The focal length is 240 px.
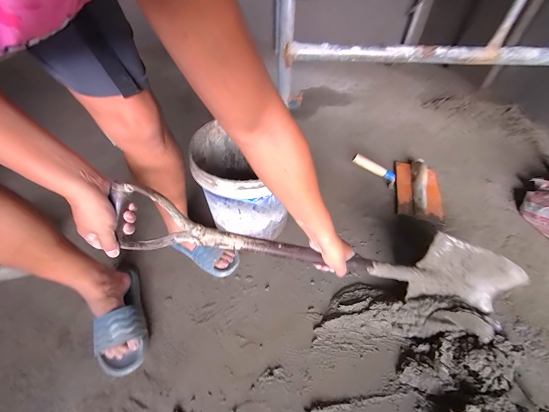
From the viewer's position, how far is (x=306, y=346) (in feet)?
2.001

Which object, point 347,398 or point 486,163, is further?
point 486,163

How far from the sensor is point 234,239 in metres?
0.473

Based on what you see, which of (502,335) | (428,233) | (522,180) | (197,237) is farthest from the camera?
(522,180)

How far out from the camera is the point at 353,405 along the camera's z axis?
1.756 ft

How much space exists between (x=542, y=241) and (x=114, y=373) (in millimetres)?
1331

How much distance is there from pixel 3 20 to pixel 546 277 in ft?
4.007

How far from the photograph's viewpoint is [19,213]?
0.430 m

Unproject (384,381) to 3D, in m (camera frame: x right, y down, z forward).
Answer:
(0.255, 0.405, 0.562)

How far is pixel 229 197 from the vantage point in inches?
23.43

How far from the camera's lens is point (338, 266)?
0.509m

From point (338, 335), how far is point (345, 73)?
161.3 centimetres

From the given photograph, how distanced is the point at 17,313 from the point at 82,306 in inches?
7.67

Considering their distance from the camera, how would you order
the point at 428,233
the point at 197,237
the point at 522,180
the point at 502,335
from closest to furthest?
the point at 197,237 < the point at 502,335 < the point at 428,233 < the point at 522,180

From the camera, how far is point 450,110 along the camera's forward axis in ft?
4.728

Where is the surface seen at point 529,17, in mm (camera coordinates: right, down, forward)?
(1287, -951, 1233)

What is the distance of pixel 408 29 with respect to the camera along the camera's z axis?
2093 mm

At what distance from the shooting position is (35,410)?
52.7 centimetres

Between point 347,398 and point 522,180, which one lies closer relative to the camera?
point 347,398

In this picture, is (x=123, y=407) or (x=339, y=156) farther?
(x=339, y=156)

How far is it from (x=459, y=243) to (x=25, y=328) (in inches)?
44.51

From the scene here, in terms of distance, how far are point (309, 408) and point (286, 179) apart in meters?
0.506

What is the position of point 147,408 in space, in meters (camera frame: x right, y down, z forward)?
(-0.276, 0.443, 0.532)
